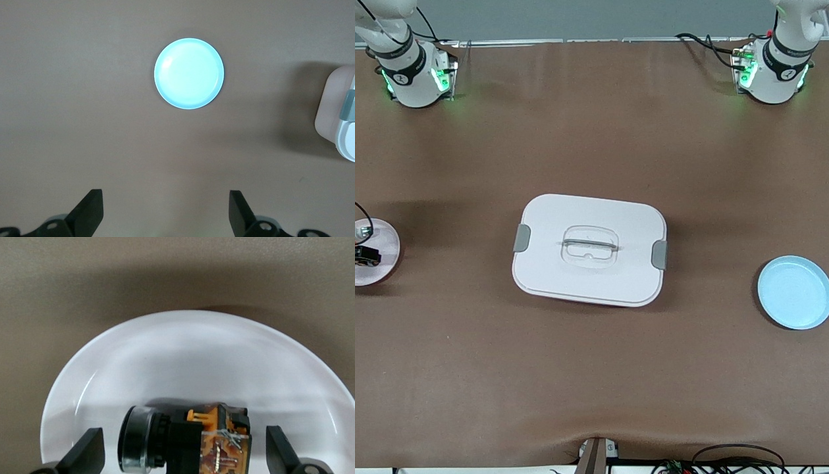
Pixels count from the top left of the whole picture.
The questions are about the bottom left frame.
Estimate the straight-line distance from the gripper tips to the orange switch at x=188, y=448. Around 2.5 centimetres to the orange switch at x=188, y=448.
